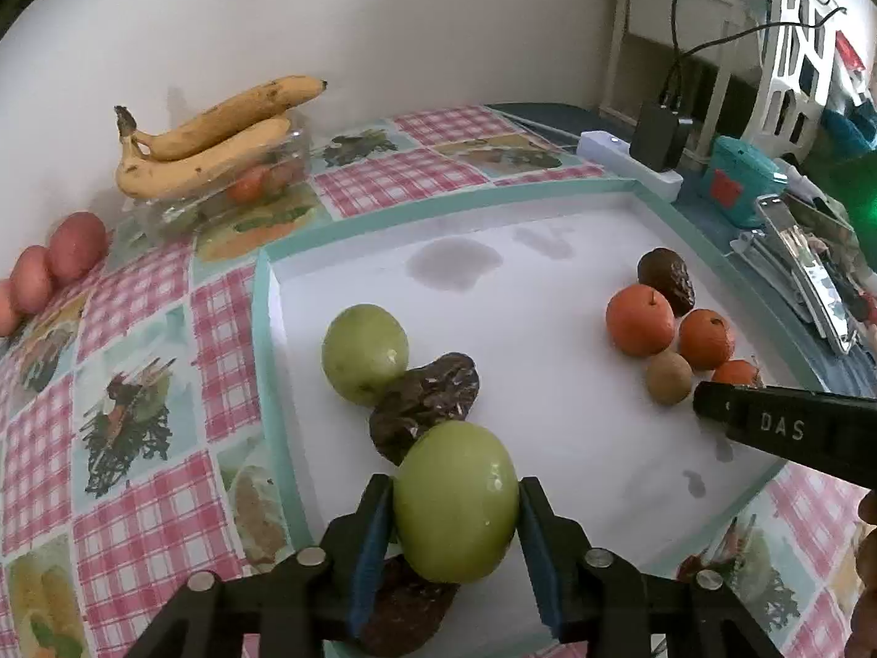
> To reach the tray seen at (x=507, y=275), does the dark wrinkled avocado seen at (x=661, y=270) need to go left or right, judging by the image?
left
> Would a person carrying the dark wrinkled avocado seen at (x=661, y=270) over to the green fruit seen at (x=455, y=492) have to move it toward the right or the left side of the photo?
left
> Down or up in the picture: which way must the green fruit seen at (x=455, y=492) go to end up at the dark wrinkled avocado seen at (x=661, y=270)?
up
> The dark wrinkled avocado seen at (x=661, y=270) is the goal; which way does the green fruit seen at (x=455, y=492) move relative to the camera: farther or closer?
farther
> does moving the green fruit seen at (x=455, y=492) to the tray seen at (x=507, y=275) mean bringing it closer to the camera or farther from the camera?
farther
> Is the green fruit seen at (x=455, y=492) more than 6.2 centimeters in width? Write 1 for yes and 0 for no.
0
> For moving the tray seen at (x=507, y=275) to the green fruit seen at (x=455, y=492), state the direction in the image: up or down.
down
